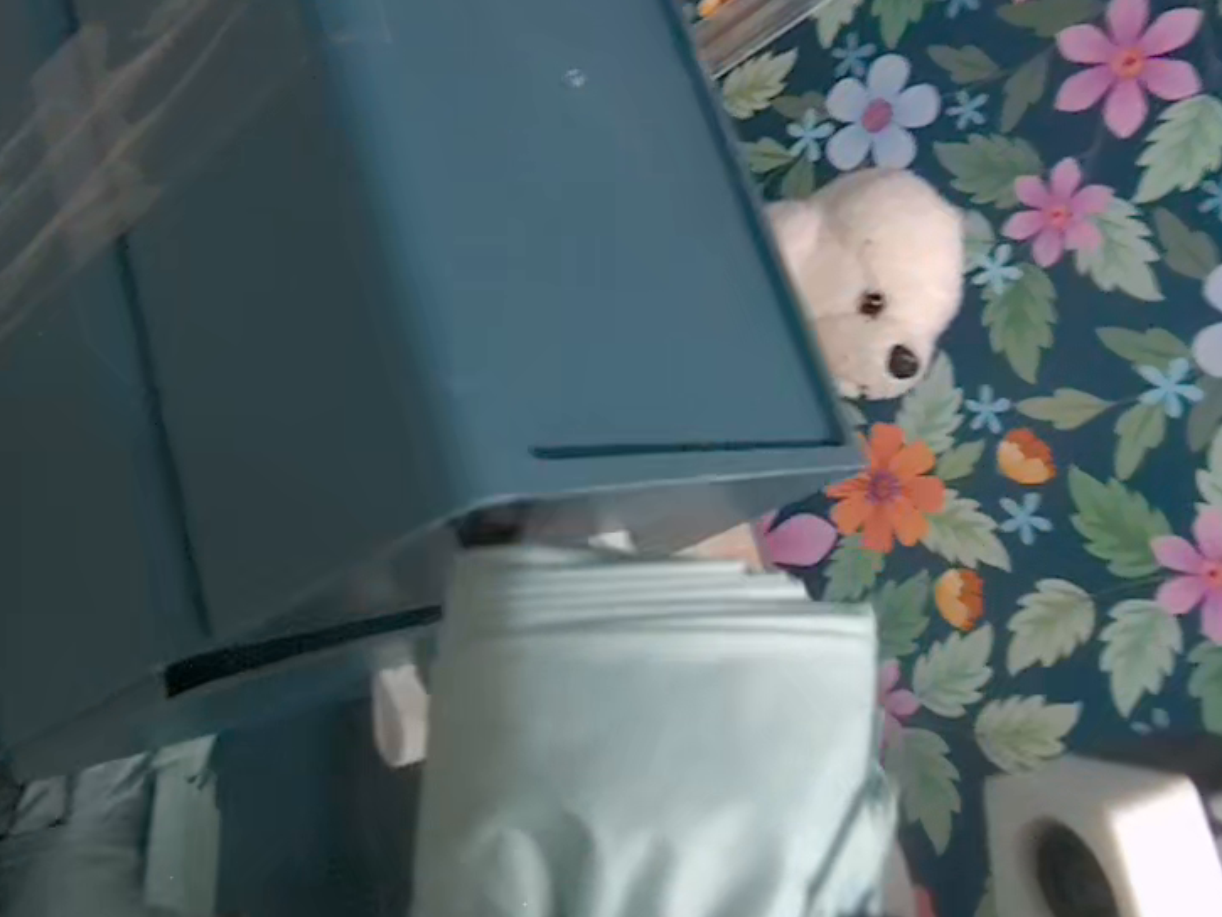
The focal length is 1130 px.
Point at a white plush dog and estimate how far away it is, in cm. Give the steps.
Position in the image: (868, 241)
Edges: (844, 175), (926, 366)
Size in pixels = √((926 - 844)² + (366 - 175)²) = 208 px
Physical size ≈ 11.3 cm
Distance = focal length · physical size / size in pixels = 1130 · 11.3 / 208 = 61.4 cm
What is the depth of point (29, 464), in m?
0.24
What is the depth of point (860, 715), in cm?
16.0
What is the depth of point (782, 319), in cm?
31.5
